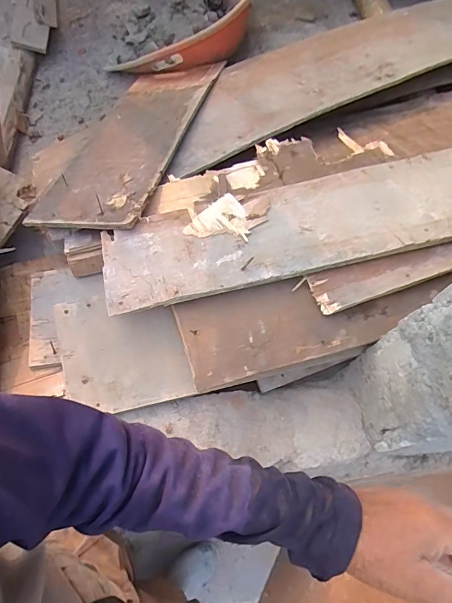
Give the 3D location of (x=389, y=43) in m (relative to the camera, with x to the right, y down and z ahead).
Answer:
(0.403, -0.645, 1.128)

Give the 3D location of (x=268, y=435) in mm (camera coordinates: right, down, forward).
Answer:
(68, 222, 686)

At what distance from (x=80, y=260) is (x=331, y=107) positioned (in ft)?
2.081

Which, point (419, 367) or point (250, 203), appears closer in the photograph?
point (419, 367)

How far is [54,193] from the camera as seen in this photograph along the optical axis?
2.810ft

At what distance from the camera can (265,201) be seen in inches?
29.99

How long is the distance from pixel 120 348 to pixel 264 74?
0.791 metres

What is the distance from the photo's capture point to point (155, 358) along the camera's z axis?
66.8 cm

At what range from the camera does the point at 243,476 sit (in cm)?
33.6

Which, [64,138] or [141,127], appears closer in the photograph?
[141,127]

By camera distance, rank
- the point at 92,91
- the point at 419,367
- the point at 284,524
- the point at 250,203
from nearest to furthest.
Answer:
the point at 284,524 < the point at 419,367 < the point at 250,203 < the point at 92,91

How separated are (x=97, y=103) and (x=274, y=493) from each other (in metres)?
1.170

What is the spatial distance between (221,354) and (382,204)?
0.374m

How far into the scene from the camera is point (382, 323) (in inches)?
26.51

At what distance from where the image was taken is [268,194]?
0.777m

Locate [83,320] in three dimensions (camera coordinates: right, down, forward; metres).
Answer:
(-0.245, 0.033, 0.693)

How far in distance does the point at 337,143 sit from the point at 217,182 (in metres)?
0.301

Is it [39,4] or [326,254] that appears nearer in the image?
[326,254]

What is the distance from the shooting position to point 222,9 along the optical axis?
4.216 ft

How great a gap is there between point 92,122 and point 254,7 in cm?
69.7

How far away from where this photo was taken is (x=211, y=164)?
2.881 ft

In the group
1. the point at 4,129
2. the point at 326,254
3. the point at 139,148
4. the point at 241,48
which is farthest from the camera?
the point at 241,48

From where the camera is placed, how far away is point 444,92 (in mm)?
1091
